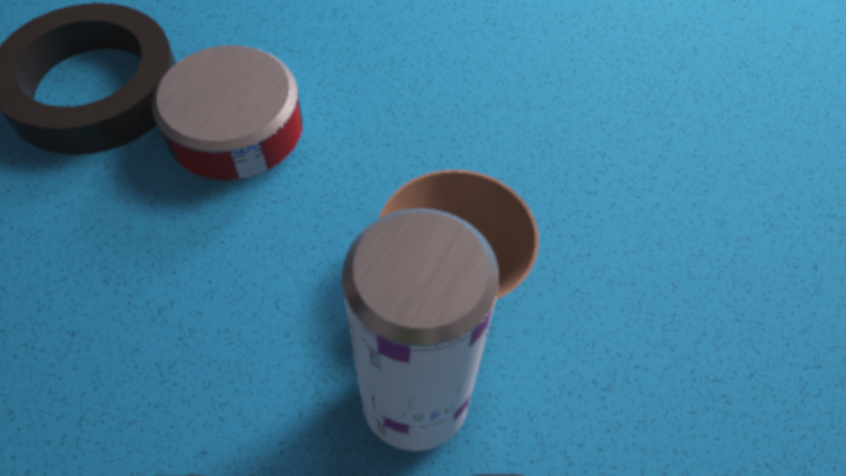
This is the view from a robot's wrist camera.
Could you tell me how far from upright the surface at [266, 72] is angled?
90°
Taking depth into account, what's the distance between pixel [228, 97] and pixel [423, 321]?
243 millimetres
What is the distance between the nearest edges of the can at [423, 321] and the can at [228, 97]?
142 millimetres
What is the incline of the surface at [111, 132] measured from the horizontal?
90°
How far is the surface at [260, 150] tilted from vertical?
1°
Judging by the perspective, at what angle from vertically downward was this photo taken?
33°
